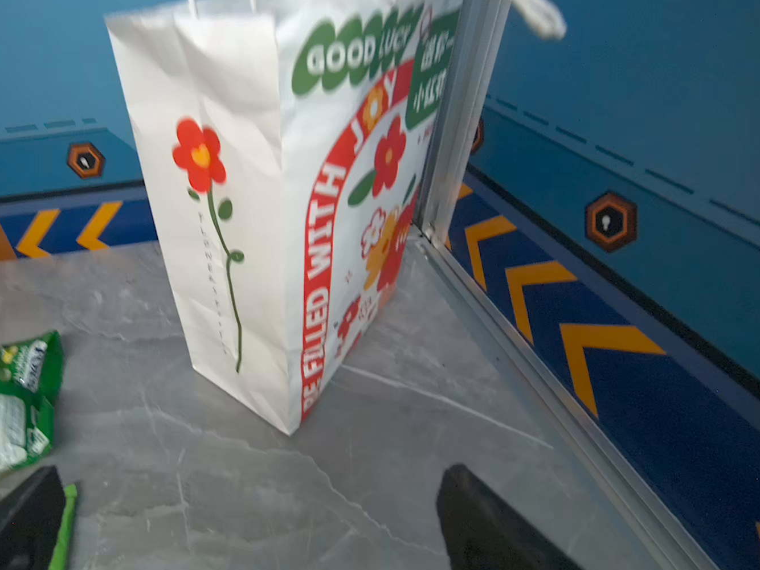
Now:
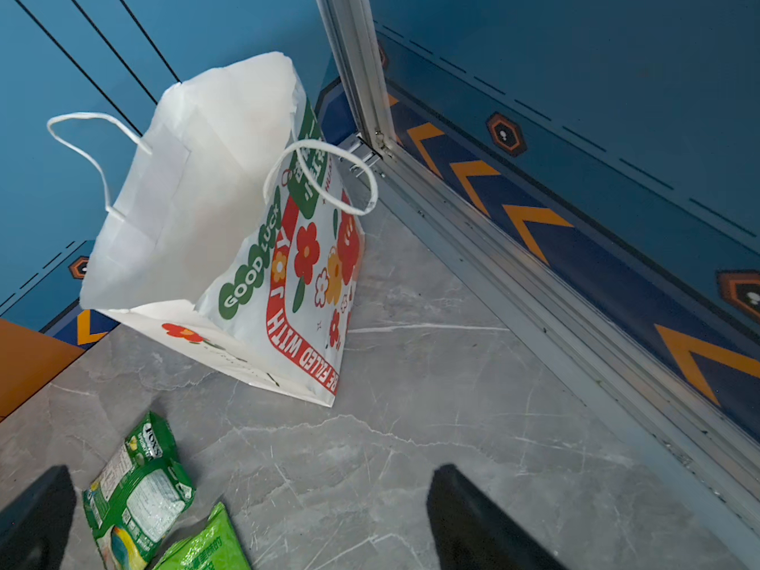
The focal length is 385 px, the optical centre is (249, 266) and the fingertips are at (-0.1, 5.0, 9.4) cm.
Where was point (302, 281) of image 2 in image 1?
[371, 178]
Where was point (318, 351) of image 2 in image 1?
[328, 316]
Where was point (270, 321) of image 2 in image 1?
[327, 169]
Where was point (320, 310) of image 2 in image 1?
[360, 256]
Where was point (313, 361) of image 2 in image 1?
[319, 321]
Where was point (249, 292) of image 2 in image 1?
[341, 77]
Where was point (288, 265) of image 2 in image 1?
[376, 130]
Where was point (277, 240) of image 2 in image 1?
[388, 70]
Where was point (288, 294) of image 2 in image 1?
[358, 165]
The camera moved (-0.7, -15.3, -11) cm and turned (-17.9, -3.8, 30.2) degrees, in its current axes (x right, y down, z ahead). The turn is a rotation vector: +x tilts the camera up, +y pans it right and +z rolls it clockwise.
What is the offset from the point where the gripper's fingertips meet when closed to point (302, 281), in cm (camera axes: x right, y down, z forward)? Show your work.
Match in image 1: (371, 178)
Lens distortion: small
Corrected for the turn = (371, 178) rotated by (17.9, 3.8, -30.2) degrees = (313, -31)
Shift in y = -31 − 281 = -312 px
Pixels from centre = -31 − 266 = -297 px
Depth = (focal length × move down − pixels from centre × move ahead) / shift = (385 × (-15.3) − (-297) × (-11)) / (-312) = (-5890.5 − 3267) / (-312) = -9157.5 / (-312) = 29.4 cm
Right of the camera = (x − centre x) × depth / focal length = (302 − 249) × 29.4 / 385 = 4.0 cm
Down from the camera = (y − centre y) × depth / focal length = (281 − 266) × 29.4 / 385 = 1.1 cm
From the fingertips = (right, down, depth) − fingertips = (4.0, 1.1, 29.4) − (-0.1, 5.0, 9.4) = (4.1, -3.9, 20.0) cm
Between the fingers? no
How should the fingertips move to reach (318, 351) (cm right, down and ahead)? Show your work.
Match in image 1: (328, 316)
Lens distortion: small
Corrected for the turn = (328, 316) rotated by (17.9, 3.8, -30.2) degrees = (340, 144)
Shift in y = 144 − 351 = -207 px
Pixels from centre = 144 − 266 = -122 px
Depth = (focal length × move down − pixels from centre × move ahead) / shift = (385 × (-15.3) − (-122) × (-11)) / (-207) = (-5890.5 − 1342) / (-207) = -7232.5 / (-207) = 34.9 cm
Right of the camera ≈ 6.3 cm
Down from the camera ≈ 7.3 cm
From the fingertips = (right, down, depth) − fingertips = (6.3, 7.3, 34.9) − (-0.1, 5.0, 9.4) = (6.4, 2.3, 25.5) cm
Between the fingers? no
